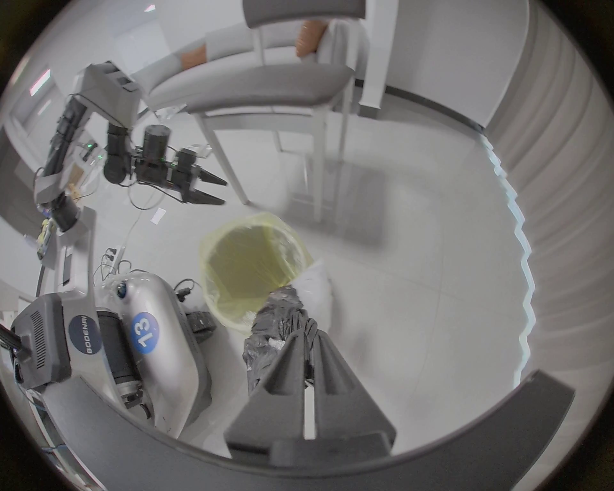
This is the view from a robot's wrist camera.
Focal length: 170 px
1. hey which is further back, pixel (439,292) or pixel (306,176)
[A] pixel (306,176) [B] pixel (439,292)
A
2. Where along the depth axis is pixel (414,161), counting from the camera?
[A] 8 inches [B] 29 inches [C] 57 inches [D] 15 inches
B
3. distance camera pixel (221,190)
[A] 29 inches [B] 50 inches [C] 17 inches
A
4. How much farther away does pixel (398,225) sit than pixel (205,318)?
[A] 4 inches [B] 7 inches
B
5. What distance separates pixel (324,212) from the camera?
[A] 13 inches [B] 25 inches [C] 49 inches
B
